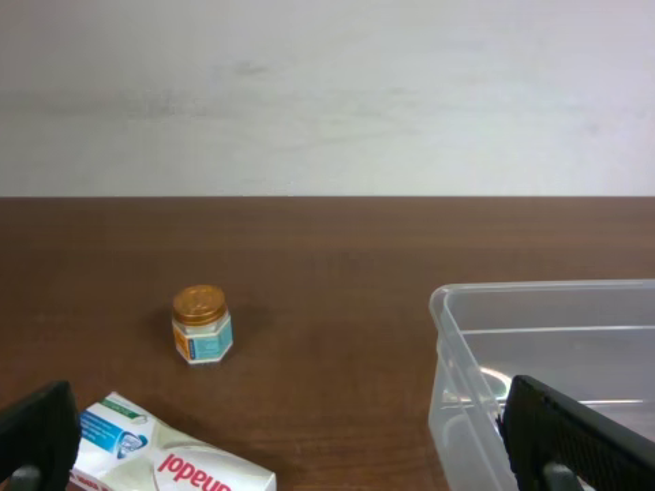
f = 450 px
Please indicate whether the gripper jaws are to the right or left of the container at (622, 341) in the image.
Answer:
left
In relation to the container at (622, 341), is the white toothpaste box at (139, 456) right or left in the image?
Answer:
left
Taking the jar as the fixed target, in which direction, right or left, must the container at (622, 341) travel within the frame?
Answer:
left
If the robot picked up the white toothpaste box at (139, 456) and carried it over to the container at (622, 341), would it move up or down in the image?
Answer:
up
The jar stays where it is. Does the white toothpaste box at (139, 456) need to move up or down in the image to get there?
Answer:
up
